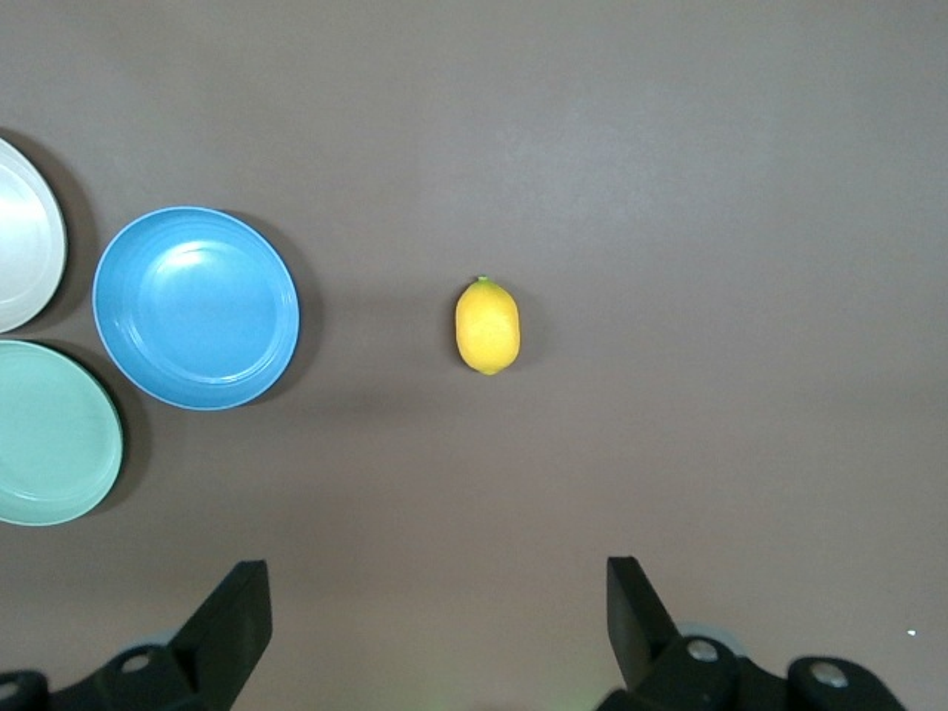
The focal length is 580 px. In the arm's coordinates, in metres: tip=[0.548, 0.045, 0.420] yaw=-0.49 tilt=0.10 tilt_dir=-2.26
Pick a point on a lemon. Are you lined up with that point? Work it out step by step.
Lemon: at (485, 314)
Spot straight below the gripper: (469, 338)
Offset right in the image: about 0.015 m
Offset up in the image: about 0.021 m
Image right, in the arm's axes = (cos(yaw), sin(yaw)) = (cos(-0.49), sin(-0.49)) = (0.882, -0.471)
Image up, in the arm's axes = (-sin(yaw), cos(yaw)) = (0.471, 0.882)
Move = offset right * image right + offset up * image up = 0.015 * (0.882, -0.471) + 0.021 * (0.471, 0.882) = (0.023, 0.011) m
Target = tip + move = (0.548, 0.045) + (0.023, 0.011) = (0.571, 0.056) m
Distance to move = sqrt(0.023^2 + 0.011^2) = 0.025 m
Lined up (within 0.02 m)? 0.025 >= 0.02, so no
